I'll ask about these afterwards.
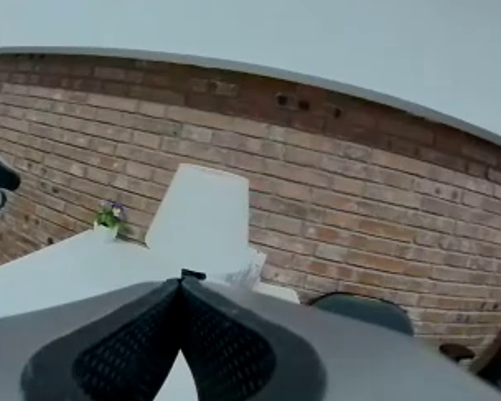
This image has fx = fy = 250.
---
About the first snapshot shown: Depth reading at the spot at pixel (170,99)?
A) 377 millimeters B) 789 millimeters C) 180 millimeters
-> B)
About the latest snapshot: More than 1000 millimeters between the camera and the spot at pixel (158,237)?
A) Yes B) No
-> B)
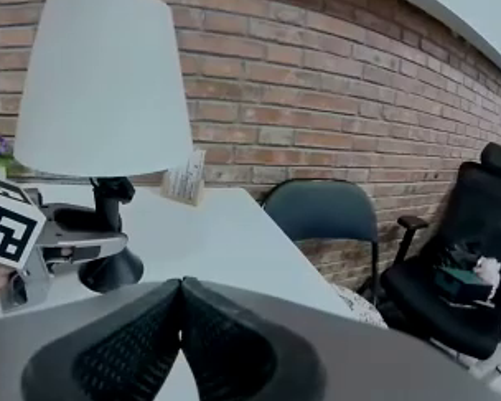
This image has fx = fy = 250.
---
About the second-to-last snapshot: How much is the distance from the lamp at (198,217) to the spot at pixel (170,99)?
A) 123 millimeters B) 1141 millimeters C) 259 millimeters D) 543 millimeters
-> D)
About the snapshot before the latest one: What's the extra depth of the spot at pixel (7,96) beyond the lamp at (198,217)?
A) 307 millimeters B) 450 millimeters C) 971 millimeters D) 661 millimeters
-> A)
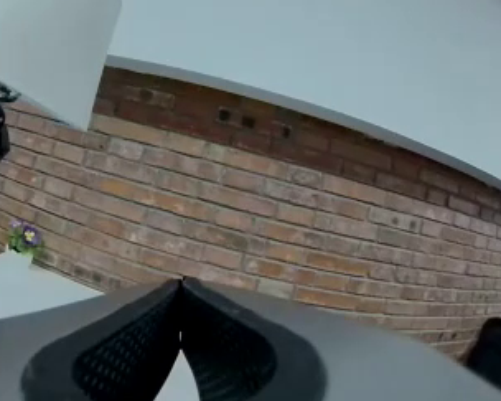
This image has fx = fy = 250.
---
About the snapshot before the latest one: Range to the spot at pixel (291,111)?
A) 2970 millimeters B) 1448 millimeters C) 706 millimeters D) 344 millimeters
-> C)
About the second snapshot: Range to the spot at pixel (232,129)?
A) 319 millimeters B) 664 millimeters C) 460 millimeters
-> B)
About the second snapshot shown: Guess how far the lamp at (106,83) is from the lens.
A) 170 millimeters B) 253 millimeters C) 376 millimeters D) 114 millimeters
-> A)
